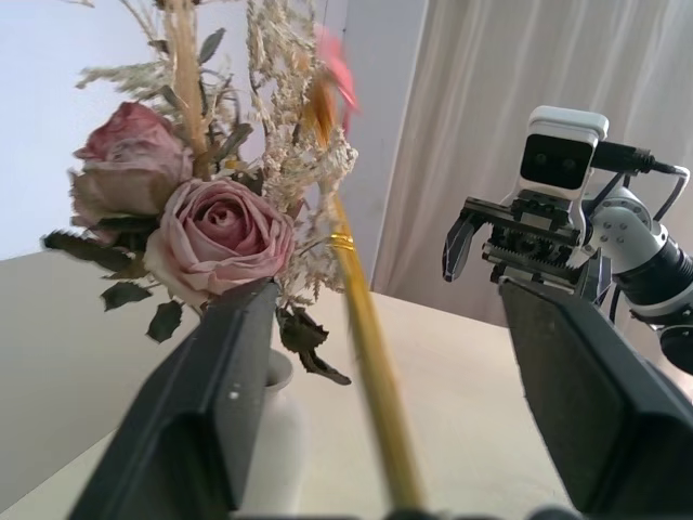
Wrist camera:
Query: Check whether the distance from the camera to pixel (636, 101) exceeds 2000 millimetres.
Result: no
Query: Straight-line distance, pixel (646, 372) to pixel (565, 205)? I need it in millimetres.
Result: Pixel (646, 372) and pixel (565, 205) are 240 millimetres apart.
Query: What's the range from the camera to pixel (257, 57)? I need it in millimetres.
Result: The distance from the camera to pixel (257, 57) comes out to 159 millimetres.
